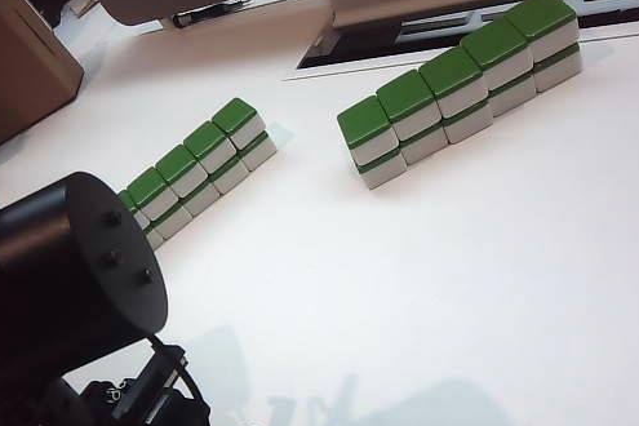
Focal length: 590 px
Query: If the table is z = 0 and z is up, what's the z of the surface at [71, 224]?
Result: 20.6 centimetres
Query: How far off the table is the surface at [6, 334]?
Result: 19.3 centimetres
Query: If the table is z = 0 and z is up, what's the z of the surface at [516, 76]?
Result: 2.4 centimetres
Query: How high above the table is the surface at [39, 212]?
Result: 21.2 centimetres
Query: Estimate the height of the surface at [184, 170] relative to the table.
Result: 4.3 centimetres
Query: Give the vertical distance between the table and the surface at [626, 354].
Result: 0.0 centimetres
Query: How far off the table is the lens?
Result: 28.4 centimetres
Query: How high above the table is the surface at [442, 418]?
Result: 0.0 centimetres
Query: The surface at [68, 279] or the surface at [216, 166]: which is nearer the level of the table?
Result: the surface at [216, 166]
